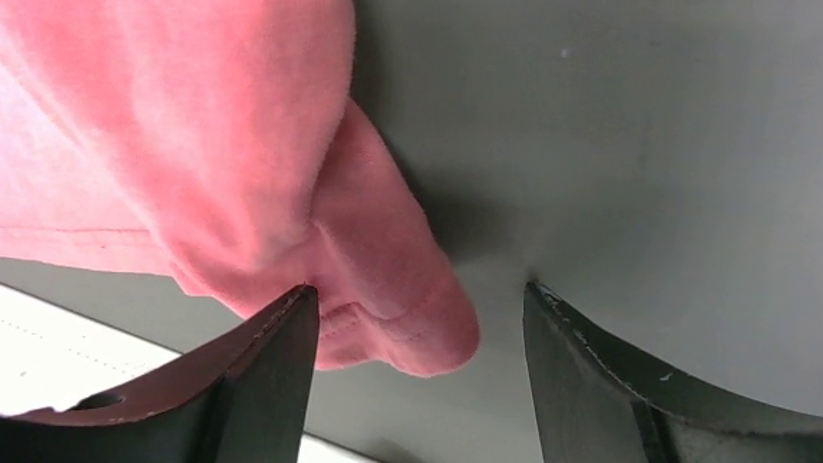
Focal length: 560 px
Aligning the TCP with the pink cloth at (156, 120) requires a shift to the left.
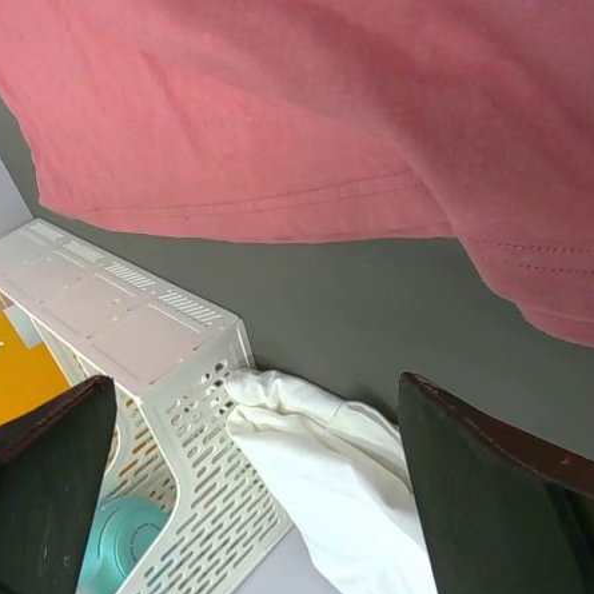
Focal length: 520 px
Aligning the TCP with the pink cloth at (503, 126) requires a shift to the right.
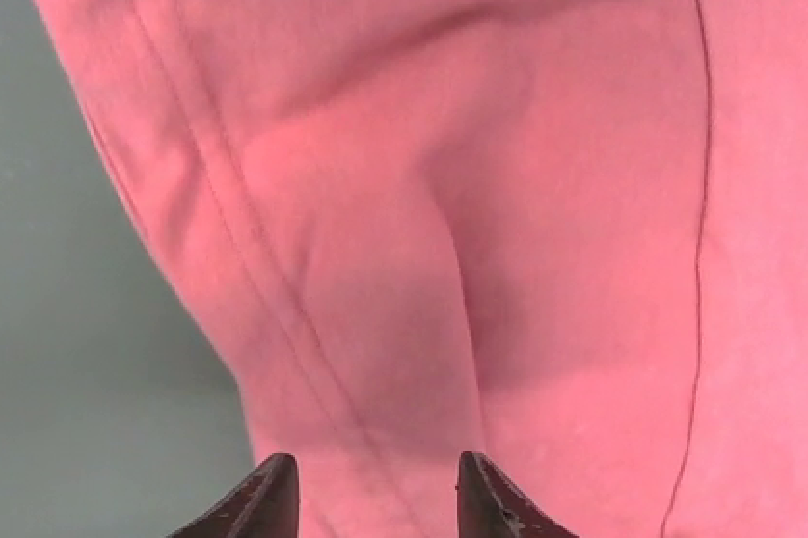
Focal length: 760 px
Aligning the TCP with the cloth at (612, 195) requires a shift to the right.
